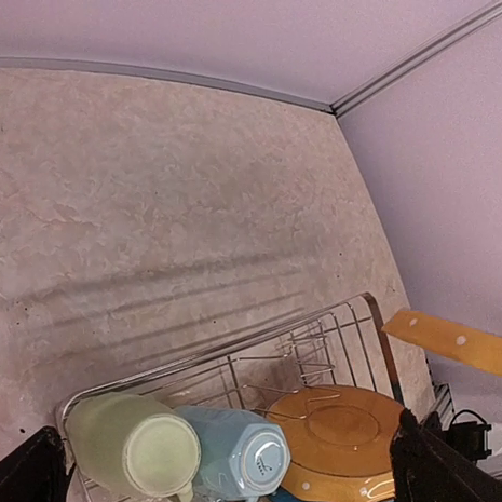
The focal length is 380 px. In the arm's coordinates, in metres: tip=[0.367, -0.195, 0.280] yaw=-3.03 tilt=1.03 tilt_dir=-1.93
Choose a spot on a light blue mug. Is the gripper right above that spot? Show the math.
Light blue mug: pixel (246, 458)
Where the gripper would land: (43, 420)
Error right in the image ≈ 0.119 m
Error up in the image ≈ -0.020 m
Image right, in the arm's axes = (cos(yaw), sin(yaw)) = (cos(-3.03), sin(-3.03)) = (-0.994, -0.111)
Image up, in the arm's axes = (-sin(yaw), cos(yaw)) = (0.111, -0.994)
Move = error right × image right + error up × image up = 0.119 × (-0.994, -0.111) + (-0.020) × (0.111, -0.994) = (-0.121, 0.007) m
Target = tip + move = (0.367, -0.195) + (-0.121, 0.007) = (0.246, -0.188) m
Length of the move = √((-0.121)² + 0.007²) = 0.121 m
Lined up (within 0.02 m)? 0.121 ≥ 0.02, so no
